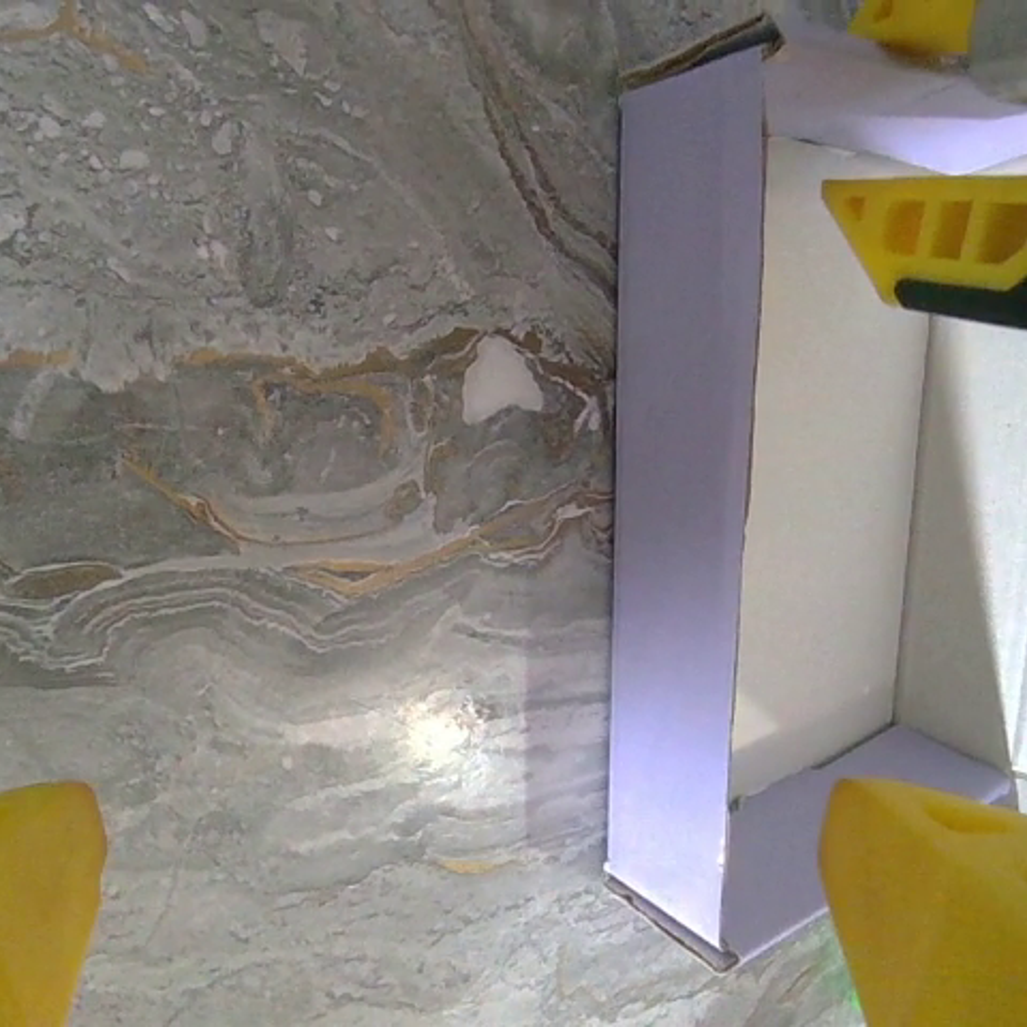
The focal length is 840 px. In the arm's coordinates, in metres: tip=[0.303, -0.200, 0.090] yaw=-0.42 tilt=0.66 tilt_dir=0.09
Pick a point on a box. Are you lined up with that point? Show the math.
Box: pixel (724, 347)
Where the gripper would land if lowered straight down: (229, 657)
Error right in the image ~ 0.094 m
Error up in the image ~ 0.057 m
Image right, in the arm's axes = (cos(yaw), sin(yaw)) = (cos(-0.42), sin(-0.42)) = (0.913, -0.408)
Image up, in the arm's axes = (-sin(yaw), cos(yaw)) = (0.408, 0.913)
Move = error right * image right + error up * image up = 0.094 * (0.913, -0.408) + 0.057 * (0.408, 0.913) = (0.109, 0.014) m
Target = tip + move = (0.303, -0.200) + (0.109, 0.014) = (0.412, -0.186) m
Length of the move = sqrt(0.109**2 + 0.014**2) = 0.110 m
Lined up (within 0.02 m)? 0.110 >= 0.02, so no
